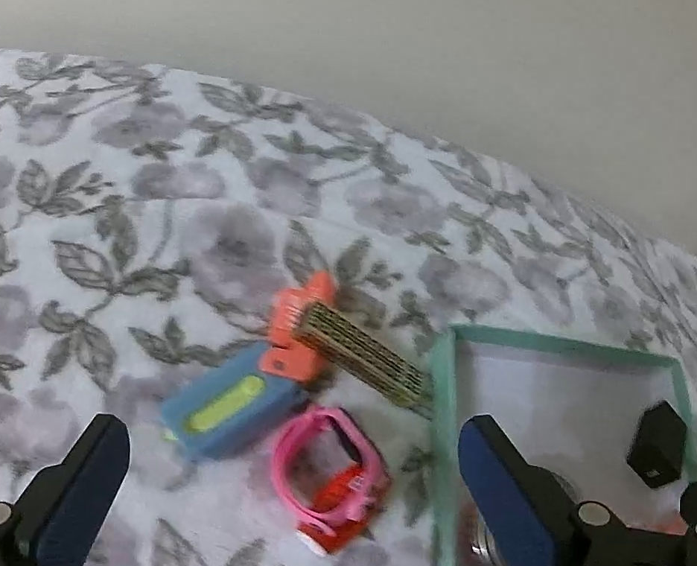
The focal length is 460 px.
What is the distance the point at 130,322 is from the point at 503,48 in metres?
0.362

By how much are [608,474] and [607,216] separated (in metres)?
0.271

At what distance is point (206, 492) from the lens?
0.200 metres

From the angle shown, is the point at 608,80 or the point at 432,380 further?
the point at 608,80

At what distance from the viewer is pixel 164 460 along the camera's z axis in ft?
0.664

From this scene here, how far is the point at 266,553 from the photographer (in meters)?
0.192

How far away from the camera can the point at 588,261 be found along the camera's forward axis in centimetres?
37.1

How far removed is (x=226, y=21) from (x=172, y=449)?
356 mm

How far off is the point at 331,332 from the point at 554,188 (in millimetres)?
307

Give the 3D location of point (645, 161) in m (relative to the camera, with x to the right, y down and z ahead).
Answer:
(0.315, -0.126, 0.395)

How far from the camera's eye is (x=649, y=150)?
1.257 feet

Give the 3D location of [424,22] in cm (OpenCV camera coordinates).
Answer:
(7.1, -22.0, 34.0)

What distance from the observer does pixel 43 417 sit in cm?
19.2

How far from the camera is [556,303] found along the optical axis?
1.085 feet

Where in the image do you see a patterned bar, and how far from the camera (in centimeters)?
(368, 355), 23.6 centimeters

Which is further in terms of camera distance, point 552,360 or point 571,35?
point 571,35

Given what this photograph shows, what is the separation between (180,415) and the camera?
0.202 metres

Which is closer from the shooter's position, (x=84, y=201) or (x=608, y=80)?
(x=84, y=201)

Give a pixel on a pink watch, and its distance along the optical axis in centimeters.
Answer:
(331, 474), 22.2 centimeters
